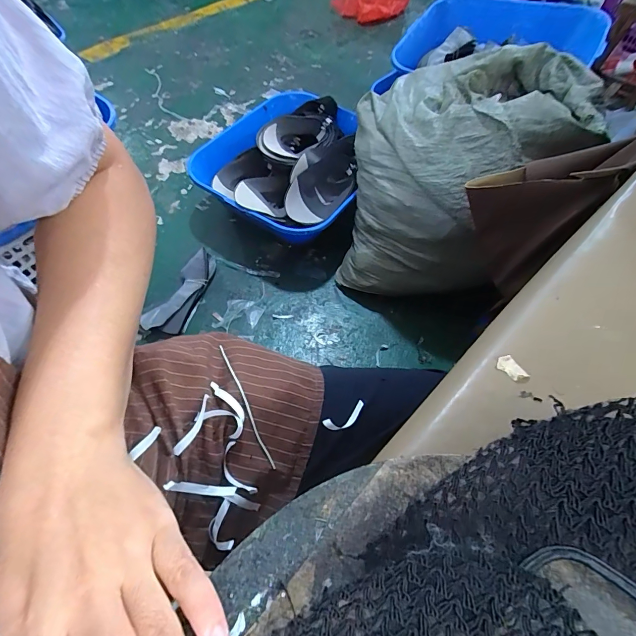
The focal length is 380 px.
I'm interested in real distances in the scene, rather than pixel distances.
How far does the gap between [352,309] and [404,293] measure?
15.7cm

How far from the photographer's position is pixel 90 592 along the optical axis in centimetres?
16.0

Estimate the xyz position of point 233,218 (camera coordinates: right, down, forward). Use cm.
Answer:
(-28.7, -33.7, 127.6)

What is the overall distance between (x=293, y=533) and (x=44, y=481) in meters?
0.124

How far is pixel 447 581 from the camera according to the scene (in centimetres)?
16.7

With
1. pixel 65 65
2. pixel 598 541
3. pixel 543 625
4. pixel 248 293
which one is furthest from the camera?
pixel 248 293

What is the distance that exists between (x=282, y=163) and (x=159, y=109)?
2.563 ft

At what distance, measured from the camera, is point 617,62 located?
126.1 centimetres

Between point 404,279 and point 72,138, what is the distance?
0.854 metres

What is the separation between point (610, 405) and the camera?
18.7cm

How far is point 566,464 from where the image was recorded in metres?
0.192

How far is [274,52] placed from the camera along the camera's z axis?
1.722m

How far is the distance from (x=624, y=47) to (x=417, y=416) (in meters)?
1.626

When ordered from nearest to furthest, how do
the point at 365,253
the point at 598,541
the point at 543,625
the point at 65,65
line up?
the point at 543,625, the point at 598,541, the point at 65,65, the point at 365,253

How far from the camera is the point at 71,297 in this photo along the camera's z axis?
0.754ft

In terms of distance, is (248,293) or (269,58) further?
(269,58)

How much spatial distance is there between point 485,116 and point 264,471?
0.732m

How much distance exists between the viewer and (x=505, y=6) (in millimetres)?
1009

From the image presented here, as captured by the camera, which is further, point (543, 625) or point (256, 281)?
point (256, 281)

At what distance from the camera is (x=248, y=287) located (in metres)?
1.152

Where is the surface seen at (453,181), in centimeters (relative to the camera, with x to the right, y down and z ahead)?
(27.5, -27.7, 76.3)

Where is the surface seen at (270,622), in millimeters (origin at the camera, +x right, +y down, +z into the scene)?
(-22, 142, 176)

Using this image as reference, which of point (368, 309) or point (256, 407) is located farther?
point (368, 309)
